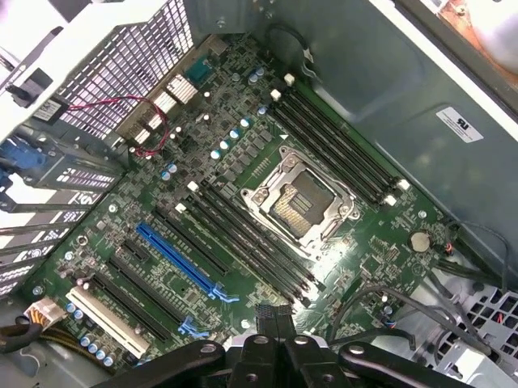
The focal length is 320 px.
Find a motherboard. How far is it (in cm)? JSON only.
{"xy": [265, 202], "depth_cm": 30.1}
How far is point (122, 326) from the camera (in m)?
0.29
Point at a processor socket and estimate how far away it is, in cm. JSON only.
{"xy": [299, 202], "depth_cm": 30.9}
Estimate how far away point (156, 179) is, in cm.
30.1
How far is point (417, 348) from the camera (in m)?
0.33
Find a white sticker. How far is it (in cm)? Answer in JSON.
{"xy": [448, 115], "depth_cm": 20.7}
